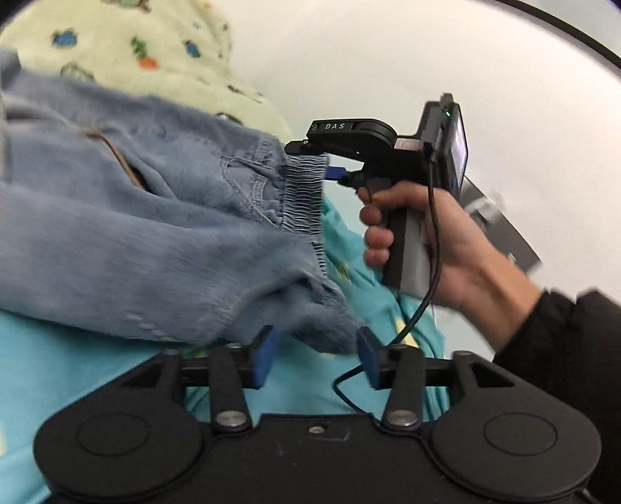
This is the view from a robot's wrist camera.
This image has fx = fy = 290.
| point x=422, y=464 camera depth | 4.5cm. |
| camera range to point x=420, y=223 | 23.0cm. |
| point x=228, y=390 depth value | 7.2cm. |
